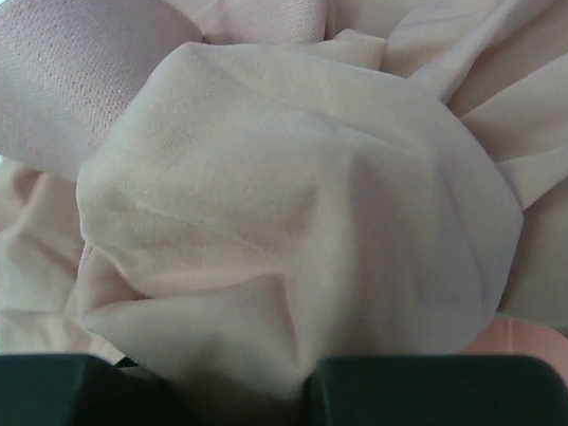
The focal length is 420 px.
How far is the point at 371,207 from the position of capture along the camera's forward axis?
76mm

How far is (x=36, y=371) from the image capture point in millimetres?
33

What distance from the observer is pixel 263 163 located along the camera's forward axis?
0.075 metres

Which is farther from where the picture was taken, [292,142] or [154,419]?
[292,142]

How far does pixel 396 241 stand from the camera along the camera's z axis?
0.079 metres

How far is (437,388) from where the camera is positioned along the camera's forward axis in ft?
0.105

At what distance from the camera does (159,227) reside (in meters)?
0.078

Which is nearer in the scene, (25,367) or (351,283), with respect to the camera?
(25,367)

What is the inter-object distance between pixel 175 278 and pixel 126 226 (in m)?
0.013

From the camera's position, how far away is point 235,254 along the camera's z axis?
7.7 centimetres

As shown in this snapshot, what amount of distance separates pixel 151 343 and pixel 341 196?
0.134 feet

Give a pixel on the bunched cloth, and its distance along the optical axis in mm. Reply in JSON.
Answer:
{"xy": [295, 191], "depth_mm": 74}

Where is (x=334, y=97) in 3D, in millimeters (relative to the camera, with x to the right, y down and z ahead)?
(11, -24, 88)

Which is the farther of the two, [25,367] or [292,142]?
[292,142]

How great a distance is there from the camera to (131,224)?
0.257 ft

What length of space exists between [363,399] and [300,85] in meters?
0.071

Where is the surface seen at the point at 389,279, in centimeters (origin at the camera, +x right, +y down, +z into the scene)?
(1.9, 1.2, 7.7)
